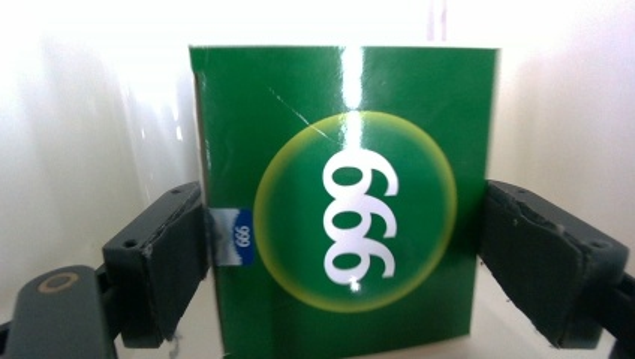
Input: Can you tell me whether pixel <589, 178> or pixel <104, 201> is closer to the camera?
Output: pixel <104, 201>
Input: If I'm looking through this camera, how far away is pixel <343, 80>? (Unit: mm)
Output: 65 mm
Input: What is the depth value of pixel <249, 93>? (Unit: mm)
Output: 63 mm
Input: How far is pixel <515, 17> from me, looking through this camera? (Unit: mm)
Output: 169 mm
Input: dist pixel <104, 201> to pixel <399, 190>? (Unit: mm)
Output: 139 mm
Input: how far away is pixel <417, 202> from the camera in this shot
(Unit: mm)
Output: 73 mm
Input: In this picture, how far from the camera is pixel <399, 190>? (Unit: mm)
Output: 71 mm
